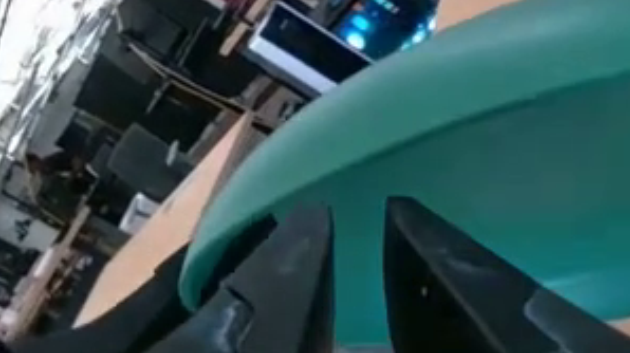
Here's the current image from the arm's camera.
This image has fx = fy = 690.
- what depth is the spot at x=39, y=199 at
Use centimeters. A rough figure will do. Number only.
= 521
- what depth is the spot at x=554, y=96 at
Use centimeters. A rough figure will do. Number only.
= 10
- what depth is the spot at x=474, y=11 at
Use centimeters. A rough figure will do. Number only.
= 116
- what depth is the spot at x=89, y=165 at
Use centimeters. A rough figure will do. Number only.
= 524
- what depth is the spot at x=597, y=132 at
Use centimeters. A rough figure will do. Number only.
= 18
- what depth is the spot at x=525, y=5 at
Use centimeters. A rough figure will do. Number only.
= 12
